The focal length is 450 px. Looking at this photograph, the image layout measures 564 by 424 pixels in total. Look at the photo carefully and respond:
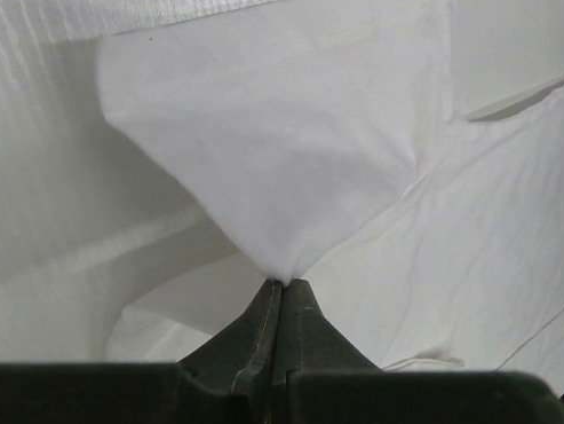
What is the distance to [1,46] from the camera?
14.0 centimetres

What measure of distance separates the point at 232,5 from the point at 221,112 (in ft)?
0.127

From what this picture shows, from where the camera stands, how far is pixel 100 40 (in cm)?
15.2

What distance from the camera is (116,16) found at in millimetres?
152

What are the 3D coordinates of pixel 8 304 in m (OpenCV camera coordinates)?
(-0.097, 0.033, 0.162)

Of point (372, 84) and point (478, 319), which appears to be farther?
point (478, 319)

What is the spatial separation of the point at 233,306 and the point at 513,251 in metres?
0.217

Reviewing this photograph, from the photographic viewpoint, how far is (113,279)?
0.178 meters

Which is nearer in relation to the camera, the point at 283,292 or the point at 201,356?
the point at 201,356

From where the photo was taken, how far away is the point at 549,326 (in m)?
0.381

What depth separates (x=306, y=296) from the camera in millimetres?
126

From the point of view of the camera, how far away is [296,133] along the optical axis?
192mm

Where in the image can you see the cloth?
[283, 136]

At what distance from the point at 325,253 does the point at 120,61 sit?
12.5 centimetres

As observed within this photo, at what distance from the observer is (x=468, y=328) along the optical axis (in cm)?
31.5

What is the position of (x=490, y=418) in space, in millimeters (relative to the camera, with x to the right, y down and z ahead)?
(14, 14, 29)

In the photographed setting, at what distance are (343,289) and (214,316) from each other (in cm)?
7.4

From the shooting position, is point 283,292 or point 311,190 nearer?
point 283,292
